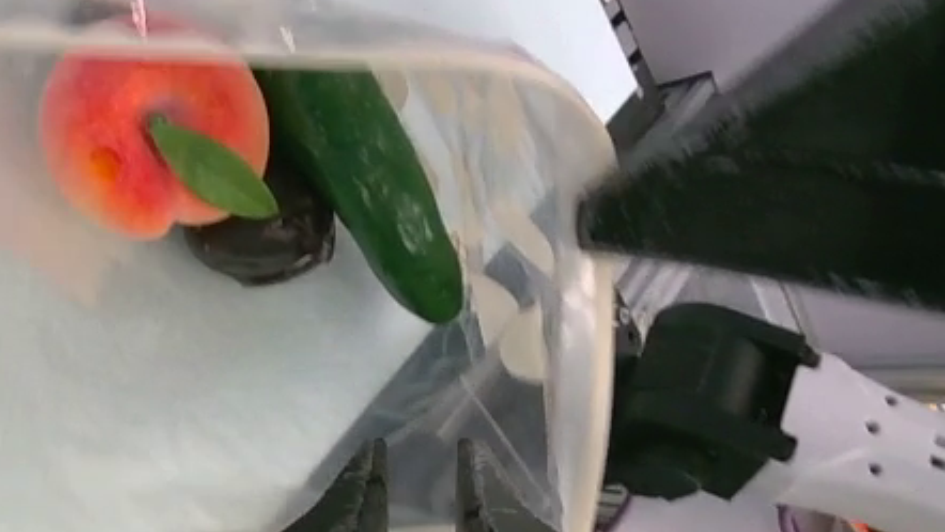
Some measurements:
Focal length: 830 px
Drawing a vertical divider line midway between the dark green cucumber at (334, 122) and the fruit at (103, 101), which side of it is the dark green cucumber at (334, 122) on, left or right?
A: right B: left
A: right
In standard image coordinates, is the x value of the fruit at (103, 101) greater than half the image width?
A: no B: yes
A: no
